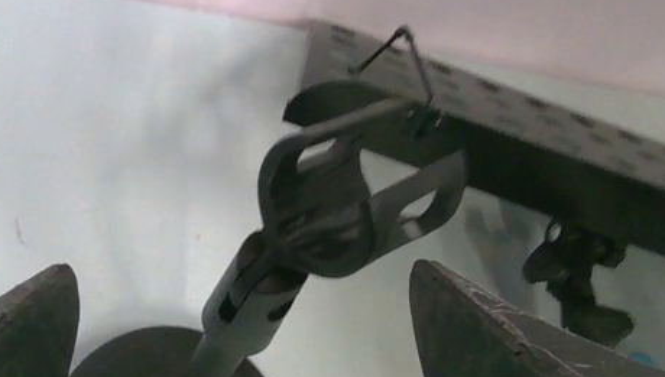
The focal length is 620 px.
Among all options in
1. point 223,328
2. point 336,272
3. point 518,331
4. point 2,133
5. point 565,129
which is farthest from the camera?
point 565,129

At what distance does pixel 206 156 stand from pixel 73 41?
5.34 inches

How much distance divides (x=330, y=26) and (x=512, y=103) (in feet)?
0.524

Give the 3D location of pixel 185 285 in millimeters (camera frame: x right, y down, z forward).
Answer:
(-84, 55, 343)

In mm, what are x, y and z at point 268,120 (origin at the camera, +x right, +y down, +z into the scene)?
(-48, -49, 446)

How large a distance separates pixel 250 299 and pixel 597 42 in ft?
1.677

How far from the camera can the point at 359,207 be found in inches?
6.14

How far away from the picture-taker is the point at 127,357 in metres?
0.290

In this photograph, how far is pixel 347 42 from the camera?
0.477m

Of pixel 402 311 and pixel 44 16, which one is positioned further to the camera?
pixel 44 16

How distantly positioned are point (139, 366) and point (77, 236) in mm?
93

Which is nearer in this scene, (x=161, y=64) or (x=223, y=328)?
(x=223, y=328)

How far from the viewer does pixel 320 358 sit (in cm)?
34.4

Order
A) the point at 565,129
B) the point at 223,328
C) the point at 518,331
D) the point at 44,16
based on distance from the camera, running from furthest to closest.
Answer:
the point at 565,129, the point at 44,16, the point at 223,328, the point at 518,331

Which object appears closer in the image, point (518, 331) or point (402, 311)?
point (518, 331)

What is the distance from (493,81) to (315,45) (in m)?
0.190

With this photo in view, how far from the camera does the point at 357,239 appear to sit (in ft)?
0.512

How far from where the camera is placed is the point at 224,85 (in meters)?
0.454

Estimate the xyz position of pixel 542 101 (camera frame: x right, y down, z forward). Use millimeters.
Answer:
(178, -75, 565)

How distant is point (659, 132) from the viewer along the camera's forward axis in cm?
60.6

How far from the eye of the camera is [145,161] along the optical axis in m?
0.387

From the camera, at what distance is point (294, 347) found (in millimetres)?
342

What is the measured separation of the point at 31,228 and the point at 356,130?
0.238m
